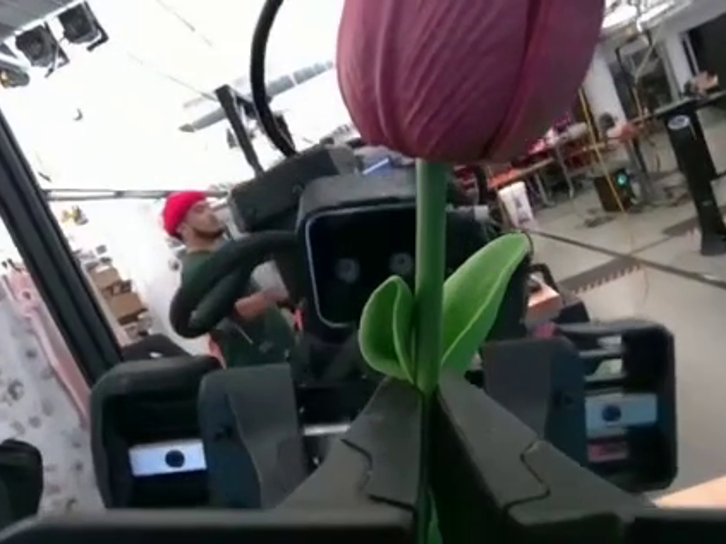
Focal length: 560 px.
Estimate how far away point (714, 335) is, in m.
2.804
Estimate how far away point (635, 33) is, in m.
4.691
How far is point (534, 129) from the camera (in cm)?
8.5
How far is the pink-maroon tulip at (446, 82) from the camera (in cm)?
8.6
